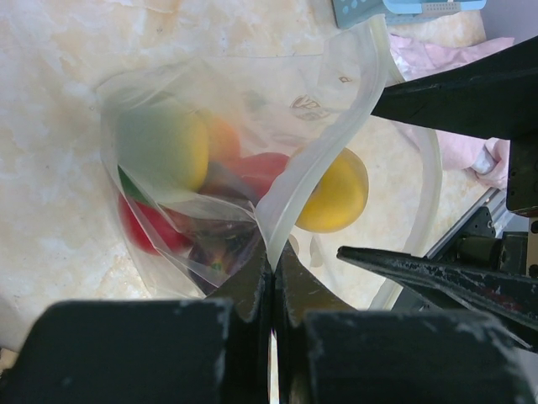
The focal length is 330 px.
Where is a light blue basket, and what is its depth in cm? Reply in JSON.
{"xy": [350, 12], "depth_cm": 39.1}
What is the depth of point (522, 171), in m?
0.154
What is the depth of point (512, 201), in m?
0.156
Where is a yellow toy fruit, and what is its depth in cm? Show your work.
Position in the image: (337, 202)
Edge pixels: (318, 232), (362, 162)
Size in pixels = sqrt((362 - 318)^2 + (232 - 162)^2) = 83 px
True size: about 5.4 cm
Depth = focal length * true size / size in pixels = 330 * 5.4 / 83 = 21.5 cm
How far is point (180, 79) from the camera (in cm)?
33.0
